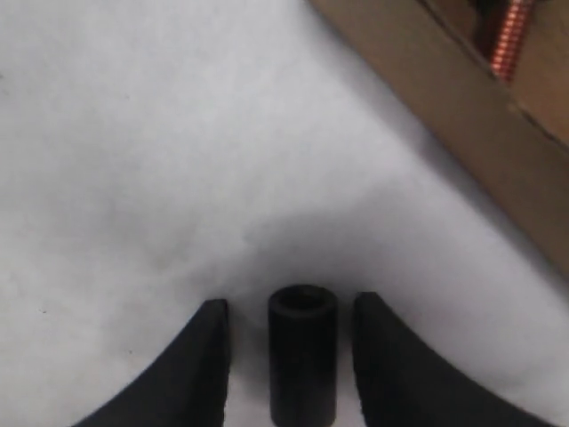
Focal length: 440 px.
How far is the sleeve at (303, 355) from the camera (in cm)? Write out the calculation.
Real size ≈ 1.6 cm
Edges: (269, 355), (336, 355)
Size in pixels = 336 − 269 = 67 px
Distance = focal length × real size / size in pixels = 440 × 1.6 / 67 = 10.5 cm
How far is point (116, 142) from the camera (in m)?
0.111
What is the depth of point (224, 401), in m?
0.107
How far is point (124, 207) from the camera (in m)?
0.115
